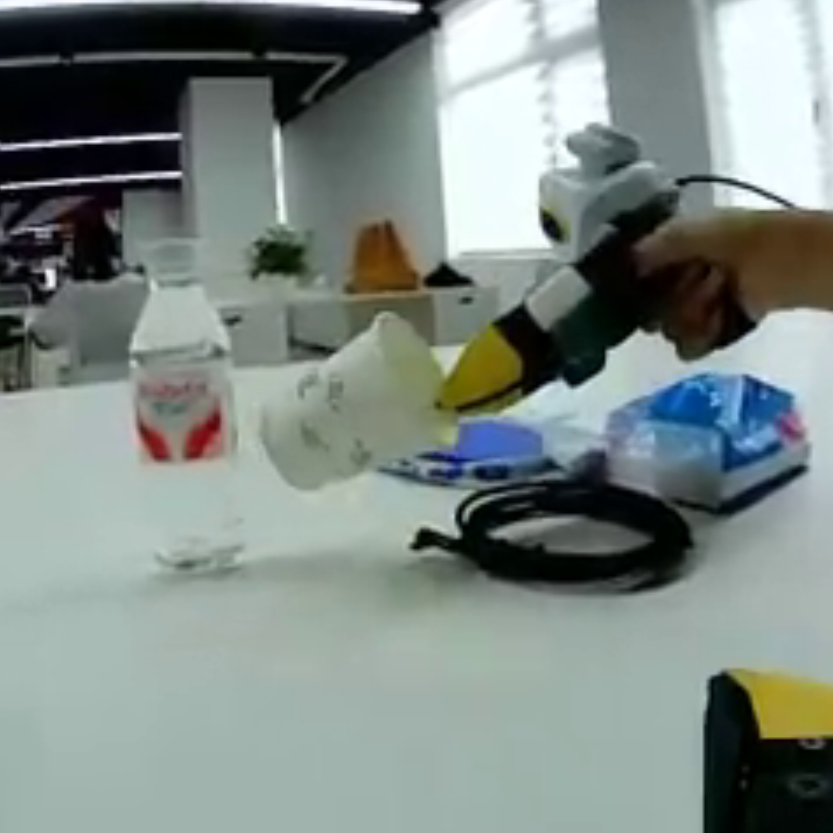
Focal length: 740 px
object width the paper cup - 61 millimeters
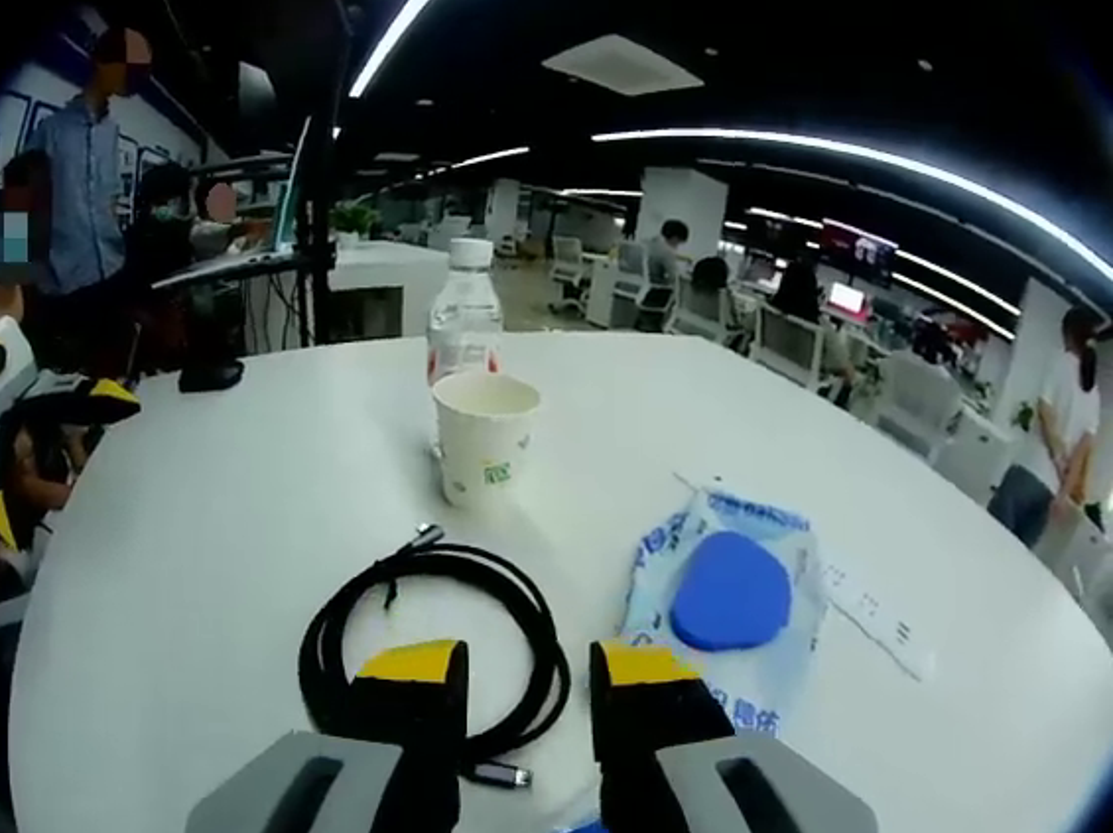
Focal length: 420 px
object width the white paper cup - 59 millimeters
